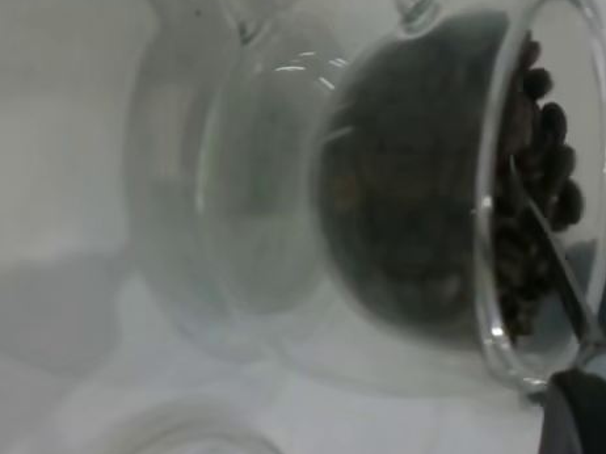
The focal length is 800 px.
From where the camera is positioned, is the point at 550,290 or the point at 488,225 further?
the point at 550,290

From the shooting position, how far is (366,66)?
180mm

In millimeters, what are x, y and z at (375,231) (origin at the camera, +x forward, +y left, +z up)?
(166, -15, -1)

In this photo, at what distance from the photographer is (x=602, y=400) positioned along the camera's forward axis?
114 mm

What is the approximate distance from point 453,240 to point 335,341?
11.8cm

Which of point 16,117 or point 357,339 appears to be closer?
point 16,117

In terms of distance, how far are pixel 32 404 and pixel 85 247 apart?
3.5 cm

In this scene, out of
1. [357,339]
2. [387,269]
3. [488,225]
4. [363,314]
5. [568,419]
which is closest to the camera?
[568,419]

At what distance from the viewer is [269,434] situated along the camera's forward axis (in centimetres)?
23.6

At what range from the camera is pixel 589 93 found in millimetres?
204

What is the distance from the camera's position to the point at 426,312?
6.50 inches

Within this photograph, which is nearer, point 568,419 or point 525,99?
point 568,419

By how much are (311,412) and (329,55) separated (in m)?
0.11

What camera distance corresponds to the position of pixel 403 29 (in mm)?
176

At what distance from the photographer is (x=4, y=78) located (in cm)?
15.9

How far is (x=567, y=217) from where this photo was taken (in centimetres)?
19.4

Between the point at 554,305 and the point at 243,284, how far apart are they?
0.08 meters

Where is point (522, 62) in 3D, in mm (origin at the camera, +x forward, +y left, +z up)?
(167, -45, 34)

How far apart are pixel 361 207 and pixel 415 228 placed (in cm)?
1.5

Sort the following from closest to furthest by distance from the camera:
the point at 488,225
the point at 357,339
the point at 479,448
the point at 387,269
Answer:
the point at 488,225, the point at 387,269, the point at 357,339, the point at 479,448

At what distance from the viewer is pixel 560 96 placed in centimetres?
20.0

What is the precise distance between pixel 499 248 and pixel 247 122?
8.1cm

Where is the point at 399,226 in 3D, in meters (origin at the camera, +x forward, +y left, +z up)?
(0.160, -0.019, 0.000)
